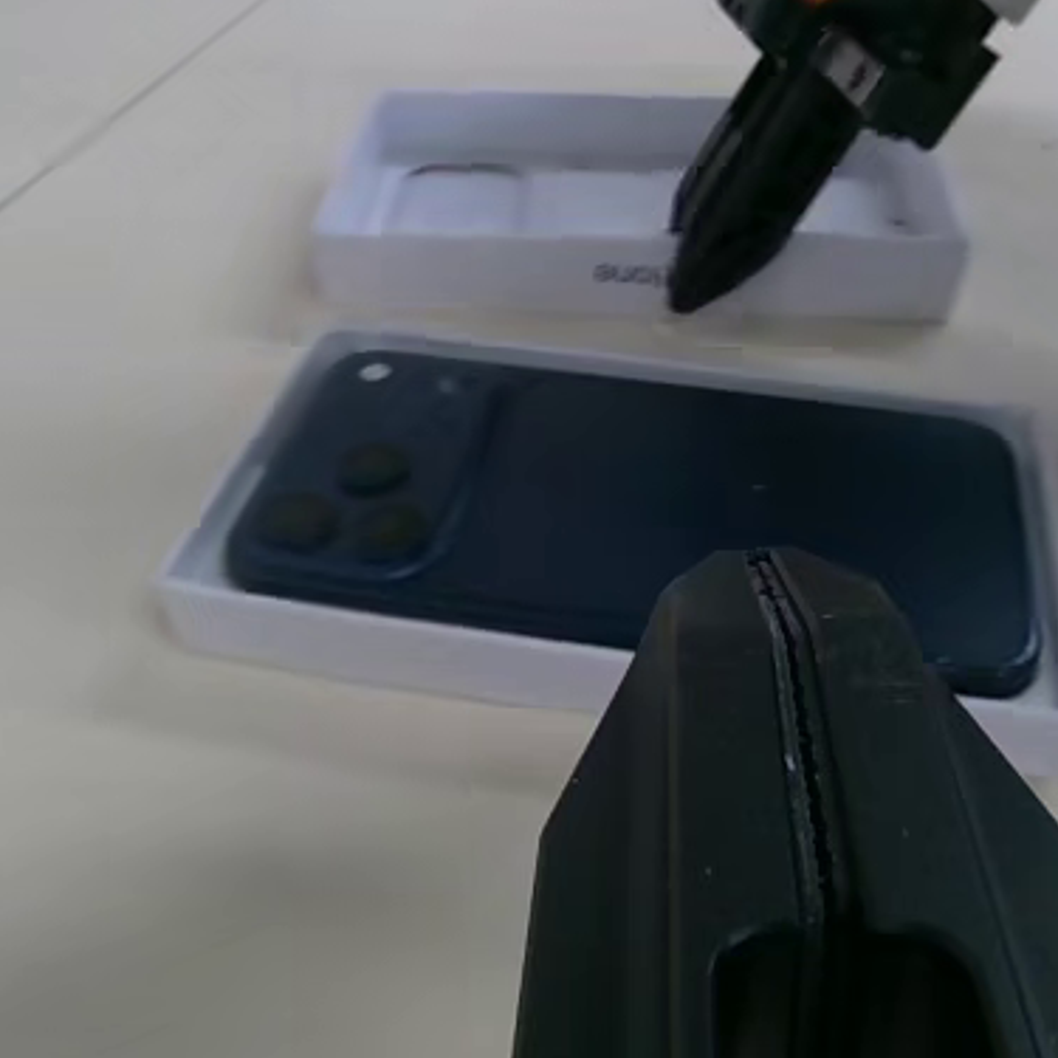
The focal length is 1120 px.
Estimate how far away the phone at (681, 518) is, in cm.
22.9
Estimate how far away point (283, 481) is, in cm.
22.9
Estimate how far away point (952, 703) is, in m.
0.072
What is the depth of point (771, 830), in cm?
6.1
